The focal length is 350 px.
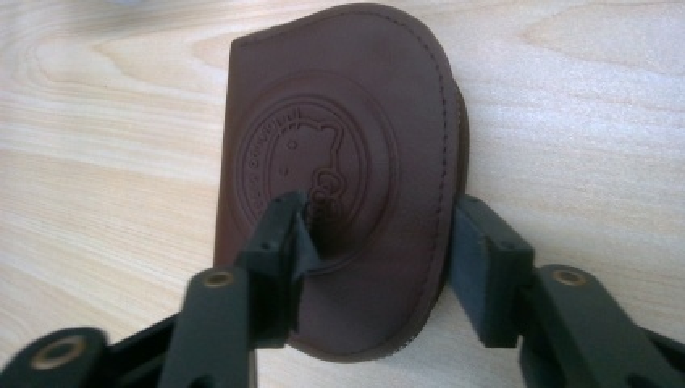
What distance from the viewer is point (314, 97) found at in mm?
110

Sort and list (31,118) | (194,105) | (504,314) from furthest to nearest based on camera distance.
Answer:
(31,118) → (194,105) → (504,314)

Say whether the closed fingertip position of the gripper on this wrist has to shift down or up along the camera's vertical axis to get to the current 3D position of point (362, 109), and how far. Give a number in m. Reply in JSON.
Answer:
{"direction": "up", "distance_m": 0.032}

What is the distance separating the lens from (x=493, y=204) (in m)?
0.11

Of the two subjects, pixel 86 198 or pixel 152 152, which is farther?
pixel 86 198

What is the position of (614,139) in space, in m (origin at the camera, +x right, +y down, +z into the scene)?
(0.077, -0.015, 0.098)

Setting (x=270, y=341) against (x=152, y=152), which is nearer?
(x=270, y=341)

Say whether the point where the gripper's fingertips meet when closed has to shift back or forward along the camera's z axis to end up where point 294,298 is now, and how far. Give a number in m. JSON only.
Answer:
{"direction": "back", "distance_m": 0.033}

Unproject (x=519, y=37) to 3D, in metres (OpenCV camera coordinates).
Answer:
(0.055, -0.048, 0.108)

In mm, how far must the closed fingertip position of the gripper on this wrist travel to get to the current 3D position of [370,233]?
10

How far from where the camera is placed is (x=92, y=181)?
0.21m

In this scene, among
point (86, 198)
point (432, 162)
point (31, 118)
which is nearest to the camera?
point (432, 162)

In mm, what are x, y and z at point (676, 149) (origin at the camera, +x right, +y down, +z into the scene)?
(89, -12, 93)

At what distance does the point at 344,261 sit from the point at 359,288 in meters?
0.02

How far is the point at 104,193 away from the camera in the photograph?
0.21 m

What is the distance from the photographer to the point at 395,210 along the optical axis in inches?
3.98

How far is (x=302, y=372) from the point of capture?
14.8cm

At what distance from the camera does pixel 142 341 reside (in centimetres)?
6.2

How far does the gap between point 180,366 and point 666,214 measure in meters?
0.12

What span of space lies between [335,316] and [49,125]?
0.25 metres

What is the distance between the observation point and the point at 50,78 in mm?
232

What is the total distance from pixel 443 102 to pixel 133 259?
190 millimetres

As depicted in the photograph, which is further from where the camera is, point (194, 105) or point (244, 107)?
point (194, 105)

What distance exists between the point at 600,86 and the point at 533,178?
31 millimetres

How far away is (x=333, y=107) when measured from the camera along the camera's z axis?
4.23 inches

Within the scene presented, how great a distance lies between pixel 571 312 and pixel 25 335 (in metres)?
0.35

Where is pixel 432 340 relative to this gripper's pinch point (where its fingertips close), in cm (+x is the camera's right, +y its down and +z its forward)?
(2.3, 4.5, 1.1)
